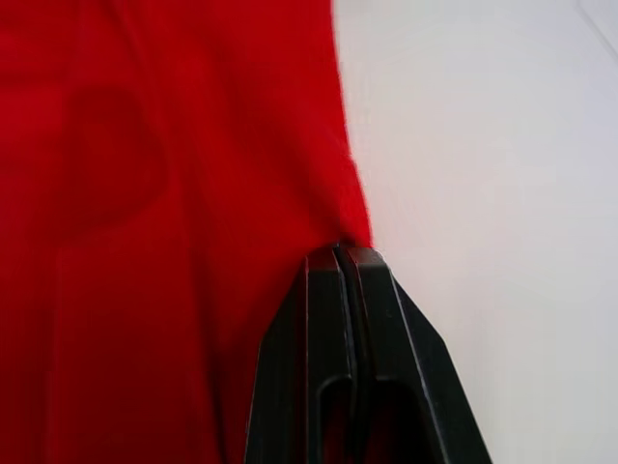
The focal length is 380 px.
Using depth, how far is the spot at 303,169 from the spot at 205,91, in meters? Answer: 0.041 meters.
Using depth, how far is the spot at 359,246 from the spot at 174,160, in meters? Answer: 0.056 meters.
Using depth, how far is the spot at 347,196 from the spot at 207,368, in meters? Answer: 0.053 meters.
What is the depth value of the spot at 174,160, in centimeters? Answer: 10.4 centimeters.
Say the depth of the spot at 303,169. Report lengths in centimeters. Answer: 9.9 centimeters.
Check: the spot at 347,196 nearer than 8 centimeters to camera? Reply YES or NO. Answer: NO.
